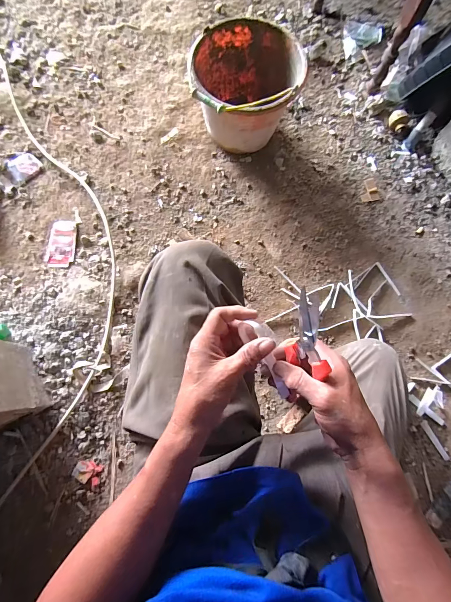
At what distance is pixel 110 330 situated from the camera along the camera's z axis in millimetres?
761

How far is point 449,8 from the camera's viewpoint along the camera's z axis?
1022mm

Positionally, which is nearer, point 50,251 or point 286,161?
point 50,251

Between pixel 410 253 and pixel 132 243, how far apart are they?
0.728 metres

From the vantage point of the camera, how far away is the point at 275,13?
101.6 cm

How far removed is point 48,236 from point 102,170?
23.6 centimetres

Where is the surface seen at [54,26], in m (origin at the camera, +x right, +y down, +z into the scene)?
(-0.527, -0.849, 0.993)

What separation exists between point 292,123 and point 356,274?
0.481 m

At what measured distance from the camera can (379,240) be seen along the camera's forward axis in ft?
2.811

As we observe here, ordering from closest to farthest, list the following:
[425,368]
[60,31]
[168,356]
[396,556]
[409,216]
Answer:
1. [396,556]
2. [168,356]
3. [425,368]
4. [409,216]
5. [60,31]

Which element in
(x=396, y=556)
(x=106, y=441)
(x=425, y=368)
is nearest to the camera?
(x=396, y=556)

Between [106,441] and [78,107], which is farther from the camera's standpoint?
[78,107]

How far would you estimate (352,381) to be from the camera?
1.151 ft

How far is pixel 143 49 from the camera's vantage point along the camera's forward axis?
0.978 m

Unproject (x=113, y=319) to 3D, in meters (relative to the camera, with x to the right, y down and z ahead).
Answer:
(-0.268, 0.045, 0.770)

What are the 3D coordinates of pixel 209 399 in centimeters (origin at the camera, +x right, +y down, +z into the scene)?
(-1.7, 10.3, 33.7)

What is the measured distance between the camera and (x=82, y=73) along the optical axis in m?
0.963

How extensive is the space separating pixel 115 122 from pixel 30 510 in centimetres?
99.0

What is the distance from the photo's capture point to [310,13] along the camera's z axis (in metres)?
1.011

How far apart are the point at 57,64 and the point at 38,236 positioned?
0.561 metres

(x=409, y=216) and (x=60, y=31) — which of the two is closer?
(x=409, y=216)

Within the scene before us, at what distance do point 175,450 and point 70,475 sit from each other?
0.504 m

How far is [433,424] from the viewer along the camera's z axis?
2.476ft
